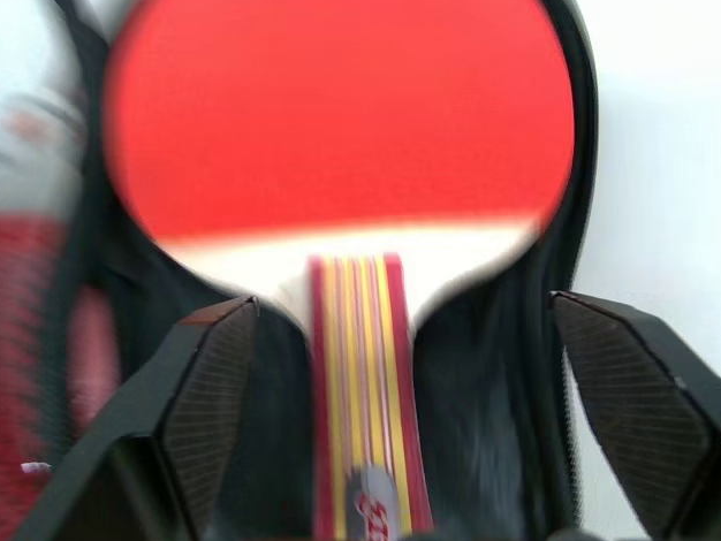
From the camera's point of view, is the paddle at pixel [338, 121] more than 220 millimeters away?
no

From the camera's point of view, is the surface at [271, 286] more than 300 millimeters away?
no

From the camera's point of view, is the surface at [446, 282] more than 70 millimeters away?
yes

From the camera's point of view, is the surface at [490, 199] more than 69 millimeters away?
yes

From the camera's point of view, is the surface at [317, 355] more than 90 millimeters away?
yes

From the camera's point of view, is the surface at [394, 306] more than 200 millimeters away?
no

